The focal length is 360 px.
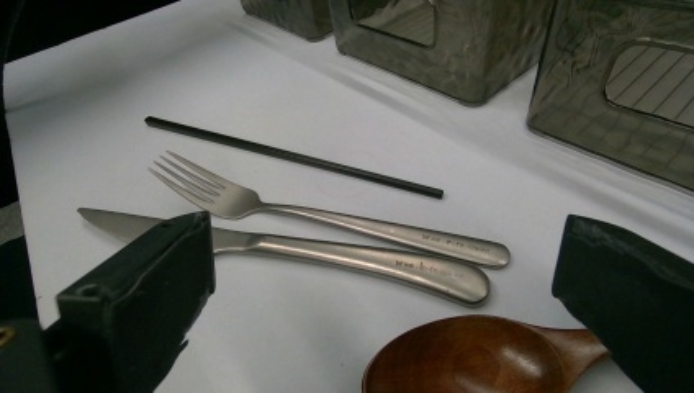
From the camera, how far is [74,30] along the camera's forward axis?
48.9 centimetres

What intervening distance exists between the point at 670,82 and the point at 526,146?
0.099 meters

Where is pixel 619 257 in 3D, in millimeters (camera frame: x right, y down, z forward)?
(55, 12, 70)

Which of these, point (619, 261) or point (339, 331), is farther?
point (339, 331)

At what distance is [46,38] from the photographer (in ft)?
1.562

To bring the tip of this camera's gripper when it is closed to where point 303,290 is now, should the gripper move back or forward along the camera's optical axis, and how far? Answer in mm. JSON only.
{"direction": "forward", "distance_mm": 48}

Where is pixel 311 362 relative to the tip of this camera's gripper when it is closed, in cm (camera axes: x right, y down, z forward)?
(-2.2, 5.6, 2.6)

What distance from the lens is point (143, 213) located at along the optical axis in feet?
0.704

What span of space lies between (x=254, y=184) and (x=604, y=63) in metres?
0.186

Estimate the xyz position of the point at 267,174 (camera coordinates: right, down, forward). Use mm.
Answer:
(-48, -14, 218)

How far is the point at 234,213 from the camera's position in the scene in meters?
0.197

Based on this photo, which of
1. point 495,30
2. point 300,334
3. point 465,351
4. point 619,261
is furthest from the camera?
point 495,30

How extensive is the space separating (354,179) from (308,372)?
10.4cm

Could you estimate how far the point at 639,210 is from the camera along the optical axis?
0.158 meters

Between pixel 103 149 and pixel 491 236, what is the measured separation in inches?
11.03

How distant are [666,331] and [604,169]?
14.0 centimetres

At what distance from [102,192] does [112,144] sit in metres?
0.056

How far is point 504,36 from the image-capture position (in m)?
0.204

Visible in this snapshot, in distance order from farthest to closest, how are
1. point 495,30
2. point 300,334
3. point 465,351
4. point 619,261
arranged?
point 495,30, point 300,334, point 465,351, point 619,261

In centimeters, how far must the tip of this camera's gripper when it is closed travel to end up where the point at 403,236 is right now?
5.9

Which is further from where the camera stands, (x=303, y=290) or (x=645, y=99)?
(x=645, y=99)

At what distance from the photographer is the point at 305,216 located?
18.8 centimetres

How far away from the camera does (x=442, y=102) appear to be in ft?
0.776

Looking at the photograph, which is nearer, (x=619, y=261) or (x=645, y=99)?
(x=619, y=261)

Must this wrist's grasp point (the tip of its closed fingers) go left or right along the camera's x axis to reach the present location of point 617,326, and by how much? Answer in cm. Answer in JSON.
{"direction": "right", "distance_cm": 4.7}

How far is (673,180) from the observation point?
16.1cm

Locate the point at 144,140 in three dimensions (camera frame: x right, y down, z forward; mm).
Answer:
(-153, -44, 270)
